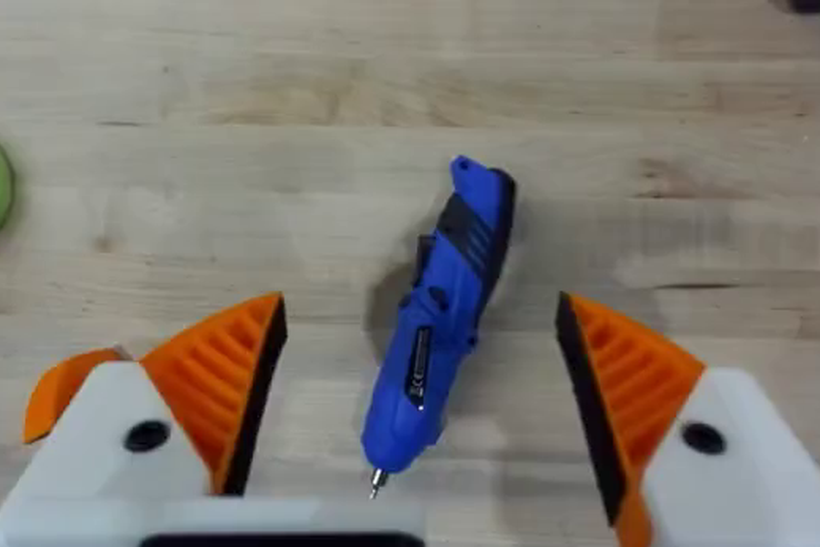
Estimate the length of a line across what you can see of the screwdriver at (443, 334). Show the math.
True size ≈ 5.2 cm
Opposite edges: (399, 319), (475, 345)
Size in the image = √((475 − 399)² + (345 − 319)²) = 80 px
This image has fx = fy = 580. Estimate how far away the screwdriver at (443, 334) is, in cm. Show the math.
Depth = focal length × true size / size in the image = 580 × 5.2 / 80 = 37.7 cm
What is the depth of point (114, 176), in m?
0.404
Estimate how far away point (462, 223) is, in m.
0.358
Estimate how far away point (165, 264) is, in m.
0.403
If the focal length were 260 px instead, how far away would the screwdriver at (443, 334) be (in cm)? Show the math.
Depth = focal length × true size / size in the image = 260 × 5.2 / 80 = 16.9 cm
